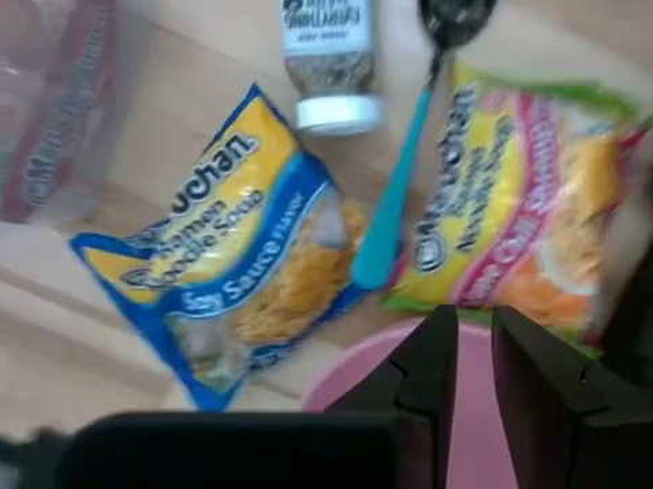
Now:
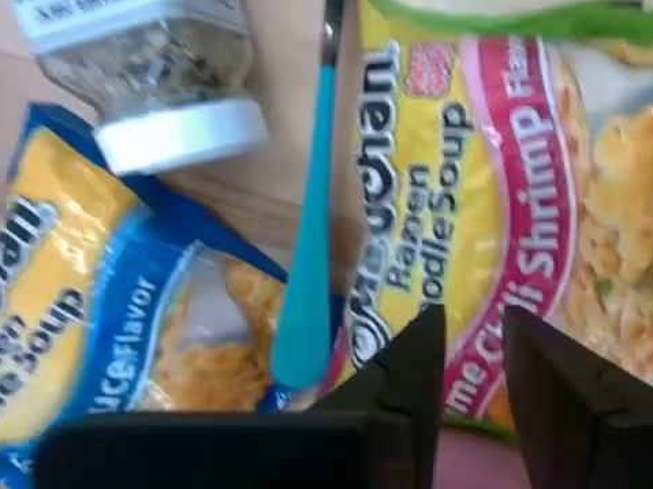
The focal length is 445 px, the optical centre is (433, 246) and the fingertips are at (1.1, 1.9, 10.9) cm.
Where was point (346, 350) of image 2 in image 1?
[408, 261]
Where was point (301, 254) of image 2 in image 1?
[384, 202]
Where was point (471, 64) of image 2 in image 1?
[515, 100]
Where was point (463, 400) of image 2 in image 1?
[483, 288]
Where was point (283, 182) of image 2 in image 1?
[376, 159]
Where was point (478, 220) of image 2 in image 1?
[510, 177]
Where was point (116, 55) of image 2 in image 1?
[327, 64]
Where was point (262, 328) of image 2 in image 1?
[351, 246]
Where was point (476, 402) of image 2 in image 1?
[491, 290]
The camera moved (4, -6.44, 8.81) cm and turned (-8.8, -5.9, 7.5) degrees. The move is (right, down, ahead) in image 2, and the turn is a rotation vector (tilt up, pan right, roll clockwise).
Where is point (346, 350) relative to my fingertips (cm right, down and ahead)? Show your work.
In image 1: (408, 261)
Lens distortion: small
Without the rotation = (408, 261) rotated by (8.8, 5.9, -7.5) degrees = (451, 193)
Parallax in y = 193 - 350 = -157 px
Pixels from centre = 193 - 246 = -53 px
Depth = (focal length * move down - pixels from centre * move ahead) / parallax = (445 * (-6.44) - (-53) * 8.81) / (-157) = (-2865.8 - (-466.93)) / (-157) = -2398.87 / (-157) = 15.3 cm
Right of the camera = (x - centre x) * depth / focal length = (346 - 433) * 15.3 / 445 = -3.0 cm
Down from the camera = (y - centre y) * depth / focal length = (350 - 246) * 15.3 / 445 = 3.6 cm
Offset = (right, down, depth) - fingertips = (-3.0, 3.6, 15.3) - (1.1, 1.9, 10.9) = (-4.1, 1.7, 4.4) cm
Between the fingers? no
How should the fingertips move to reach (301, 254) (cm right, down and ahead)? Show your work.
In image 1: (384, 202)
Lens distortion: small
Without the rotation = (384, 202) rotated by (8.8, 5.9, -7.5) degrees = (419, 136)
Parallax in x = 419 - 301 = 118 px
Pixels from centre = 419 - 433 = -14 px
Depth = (focal length * move right - pixels from centre * move ahead) / parallax = (445 * 4 - (-14) * 8.81) / 118 = (1780 - (-123.34)) / 118 = 1903.34 / 118 = 16.1 cm
Right of the camera = (x - centre x) * depth / focal length = (301 - 433) * 16.1 / 445 = -4.8 cm
Down from the camera = (y - centre y) * depth / focal length = (254 - 246) * 16.1 / 445 = 0.3 cm
Offset = (right, down, depth) - fingertips = (-4.8, 0.3, 16.1) - (1.1, 1.9, 10.9) = (-5.9, -1.6, 5.2) cm
Between the fingers? no
